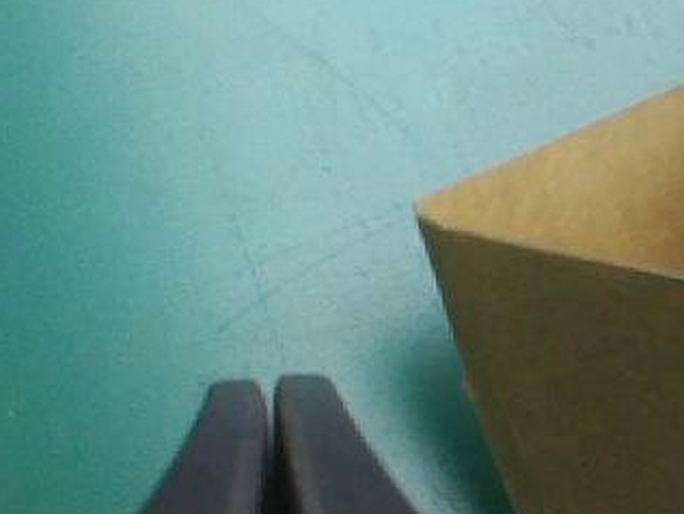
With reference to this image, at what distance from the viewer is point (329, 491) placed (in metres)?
0.092

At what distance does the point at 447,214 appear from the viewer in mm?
301

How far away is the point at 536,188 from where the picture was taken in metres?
0.315

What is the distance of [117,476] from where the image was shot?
39.0cm

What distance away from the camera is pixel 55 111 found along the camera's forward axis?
1.408ft

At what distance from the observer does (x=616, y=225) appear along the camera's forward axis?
0.333 meters

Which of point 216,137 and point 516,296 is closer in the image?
point 516,296

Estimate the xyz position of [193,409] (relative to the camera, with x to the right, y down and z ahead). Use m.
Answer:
(-0.055, 0.056, 0.398)

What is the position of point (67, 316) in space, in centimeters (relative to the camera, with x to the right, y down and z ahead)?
(-10.5, 2.3, 40.5)

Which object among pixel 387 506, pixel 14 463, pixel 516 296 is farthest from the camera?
pixel 14 463

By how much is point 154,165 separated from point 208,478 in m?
0.342

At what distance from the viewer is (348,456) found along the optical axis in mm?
98

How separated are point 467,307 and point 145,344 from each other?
15.4 centimetres

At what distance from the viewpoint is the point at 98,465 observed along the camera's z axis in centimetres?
39.0

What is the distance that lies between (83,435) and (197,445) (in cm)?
30.9

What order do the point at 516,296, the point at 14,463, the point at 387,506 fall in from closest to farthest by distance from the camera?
the point at 387,506
the point at 516,296
the point at 14,463

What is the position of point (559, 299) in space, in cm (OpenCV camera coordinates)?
(5.1, 1.0, 25.8)

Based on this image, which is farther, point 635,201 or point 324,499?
point 635,201

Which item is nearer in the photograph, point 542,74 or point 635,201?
point 635,201

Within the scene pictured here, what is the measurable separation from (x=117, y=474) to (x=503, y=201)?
0.178 metres

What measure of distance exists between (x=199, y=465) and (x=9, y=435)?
31.9 centimetres

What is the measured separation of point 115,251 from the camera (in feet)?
1.357
